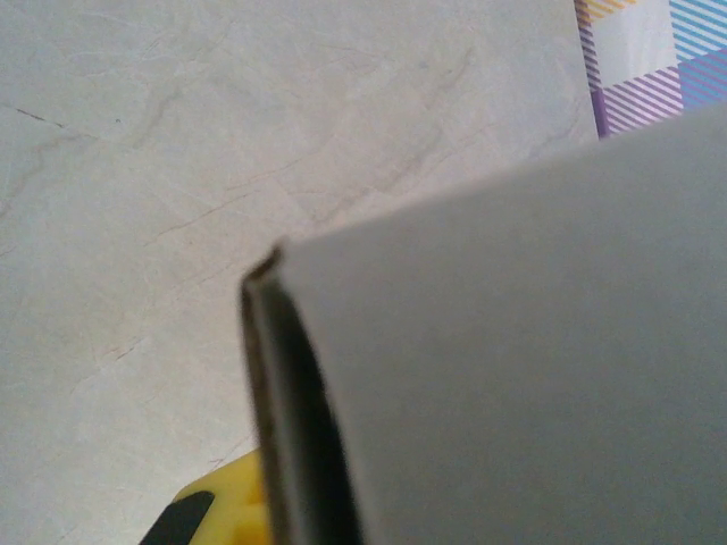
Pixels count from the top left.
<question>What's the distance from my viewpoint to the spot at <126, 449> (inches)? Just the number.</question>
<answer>8.5</answer>
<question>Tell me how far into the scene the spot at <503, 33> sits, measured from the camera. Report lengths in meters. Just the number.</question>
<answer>0.436</answer>
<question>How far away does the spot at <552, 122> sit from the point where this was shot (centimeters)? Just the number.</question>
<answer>49.4</answer>
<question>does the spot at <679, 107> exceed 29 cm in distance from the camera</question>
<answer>yes</answer>
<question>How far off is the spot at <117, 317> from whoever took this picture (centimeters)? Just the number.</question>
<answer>21.5</answer>
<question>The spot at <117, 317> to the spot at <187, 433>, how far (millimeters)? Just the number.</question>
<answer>71</answer>
